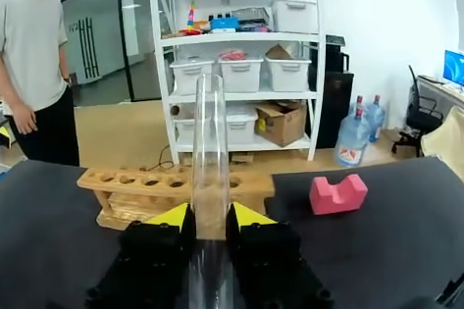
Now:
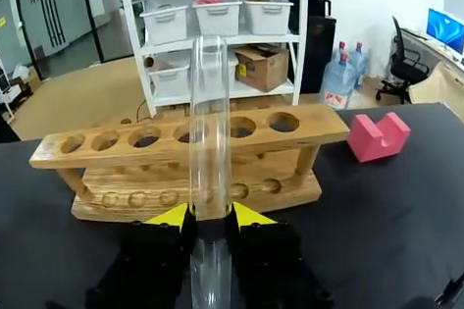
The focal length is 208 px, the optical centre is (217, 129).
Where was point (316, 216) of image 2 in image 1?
hidden
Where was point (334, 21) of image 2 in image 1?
[351, 75]
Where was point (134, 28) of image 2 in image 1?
[164, 76]
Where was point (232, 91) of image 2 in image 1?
[251, 143]
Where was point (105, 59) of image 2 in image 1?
[135, 98]
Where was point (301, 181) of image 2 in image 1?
hidden
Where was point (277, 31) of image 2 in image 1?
[295, 88]
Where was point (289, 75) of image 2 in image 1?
[307, 130]
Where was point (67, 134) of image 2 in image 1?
[103, 170]
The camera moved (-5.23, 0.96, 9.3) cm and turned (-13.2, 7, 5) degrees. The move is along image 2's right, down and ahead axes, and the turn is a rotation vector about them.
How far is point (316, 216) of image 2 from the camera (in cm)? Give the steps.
Match in image 1: hidden, so can't triangulate
Depth ≈ 15.9 cm
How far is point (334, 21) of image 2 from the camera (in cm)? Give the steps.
Match in image 1: (351, 75)
Lens distortion: too large to triangulate
Depth ≈ 130.3 cm
